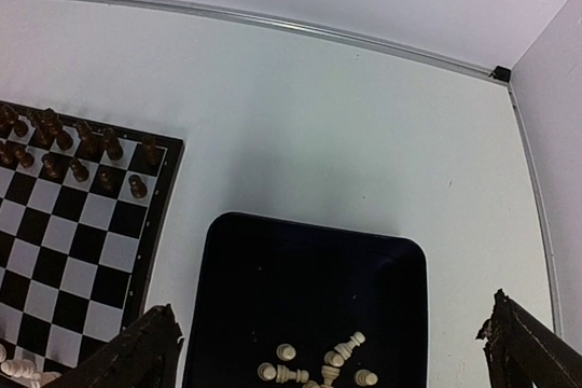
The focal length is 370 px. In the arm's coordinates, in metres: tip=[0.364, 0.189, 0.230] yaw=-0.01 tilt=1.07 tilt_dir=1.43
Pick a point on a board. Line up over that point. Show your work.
Board: pixel (75, 243)
Where the gripper would land: (268, 349)
Error right in the image: about -0.183 m
Error up in the image: about 0.068 m
Image right, in the arm's axes = (cos(yaw), sin(yaw)) = (cos(-0.01), sin(-0.01)) = (1.000, -0.010)
Image up, in the arm's axes = (-sin(yaw), cos(yaw)) = (0.010, 1.000)
Move = error right * image right + error up * image up = -0.183 * (1.000, -0.010) + 0.068 * (0.010, 1.000) = (-0.182, 0.070) m
Goal = tip + move = (0.364, 0.189) + (-0.182, 0.070) = (0.182, 0.259) m
Distance to move = sqrt((-0.182)^2 + 0.070^2) = 0.195 m
Lined up to begin with (within 0.02 m)? 0.195 >= 0.02, so no
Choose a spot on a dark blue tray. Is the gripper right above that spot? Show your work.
Dark blue tray: pixel (303, 286)
Where the gripper would land: (268, 349)
Error right in the image: about 0.029 m
Error up in the image: about 0.060 m
Image right, in the arm's axes = (cos(yaw), sin(yaw)) = (cos(-0.01), sin(-0.01)) = (1.000, -0.010)
Image up, in the arm's axes = (-sin(yaw), cos(yaw)) = (0.010, 1.000)
Move = error right * image right + error up * image up = 0.029 * (1.000, -0.010) + 0.060 * (0.010, 1.000) = (0.030, 0.060) m
Goal = tip + move = (0.364, 0.189) + (0.030, 0.060) = (0.394, 0.249) m
Distance to move = sqrt(0.030^2 + 0.060^2) = 0.067 m
Lined up (within 0.02 m)? 0.067 >= 0.02, so no
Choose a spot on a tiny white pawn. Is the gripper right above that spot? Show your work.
Tiny white pawn: pixel (365, 378)
Where the gripper would land: (268, 349)
Error right in the image: about 0.079 m
Error up in the image: about -0.026 m
Image right, in the arm's axes = (cos(yaw), sin(yaw)) = (cos(-0.01), sin(-0.01)) = (1.000, -0.010)
Image up, in the arm's axes = (-sin(yaw), cos(yaw)) = (0.010, 1.000)
Move = error right * image right + error up * image up = 0.079 * (1.000, -0.010) + (-0.026) * (0.010, 1.000) = (0.079, -0.027) m
Goal = tip + move = (0.364, 0.189) + (0.079, -0.027) = (0.443, 0.162) m
Distance to move = sqrt(0.079^2 + (-0.027)^2) = 0.083 m
Lined up (within 0.02 m)? 0.083 >= 0.02, so no
